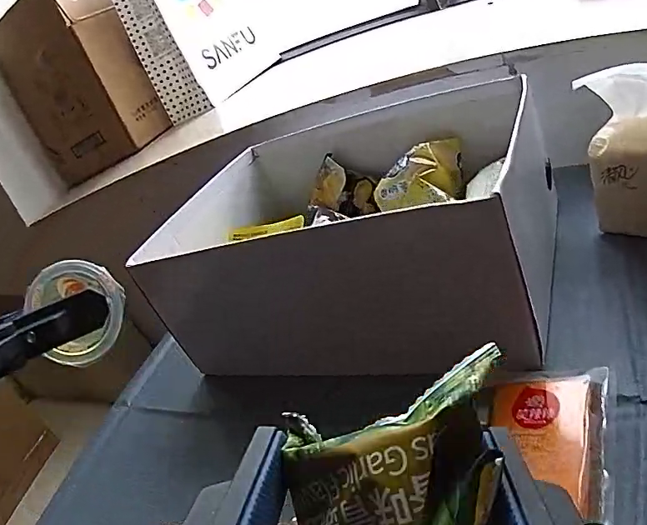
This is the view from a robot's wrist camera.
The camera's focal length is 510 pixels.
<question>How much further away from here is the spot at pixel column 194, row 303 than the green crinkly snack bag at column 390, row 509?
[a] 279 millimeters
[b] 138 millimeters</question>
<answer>[a] 279 millimeters</answer>
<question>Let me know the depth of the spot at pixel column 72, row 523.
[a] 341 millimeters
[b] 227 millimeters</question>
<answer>[a] 341 millimeters</answer>
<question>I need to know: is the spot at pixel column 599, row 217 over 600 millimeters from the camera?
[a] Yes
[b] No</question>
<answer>[b] No</answer>
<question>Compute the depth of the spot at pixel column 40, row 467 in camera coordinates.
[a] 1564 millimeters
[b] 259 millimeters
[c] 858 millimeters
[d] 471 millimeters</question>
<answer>[c] 858 millimeters</answer>
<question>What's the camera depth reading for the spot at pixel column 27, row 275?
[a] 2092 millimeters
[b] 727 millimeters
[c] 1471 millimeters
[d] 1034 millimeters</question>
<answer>[d] 1034 millimeters</answer>
